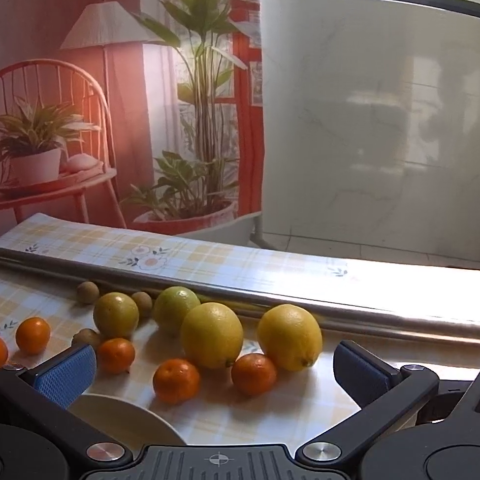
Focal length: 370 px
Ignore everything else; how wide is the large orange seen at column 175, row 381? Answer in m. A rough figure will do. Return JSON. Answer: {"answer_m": 0.04}
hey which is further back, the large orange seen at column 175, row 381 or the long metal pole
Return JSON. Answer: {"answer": "long metal pole"}
